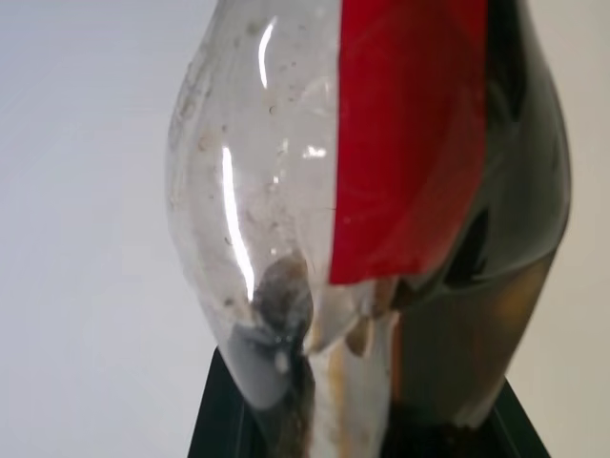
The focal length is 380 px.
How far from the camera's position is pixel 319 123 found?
11.9cm

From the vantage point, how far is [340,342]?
0.235 ft

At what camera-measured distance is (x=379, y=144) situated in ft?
0.38

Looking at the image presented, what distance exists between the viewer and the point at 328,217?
0.369ft

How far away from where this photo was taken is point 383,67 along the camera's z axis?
0.12 m

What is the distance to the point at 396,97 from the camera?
0.12 metres

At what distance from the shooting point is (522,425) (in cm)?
6.7

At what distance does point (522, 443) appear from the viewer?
0.07 meters

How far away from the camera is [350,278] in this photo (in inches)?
3.61
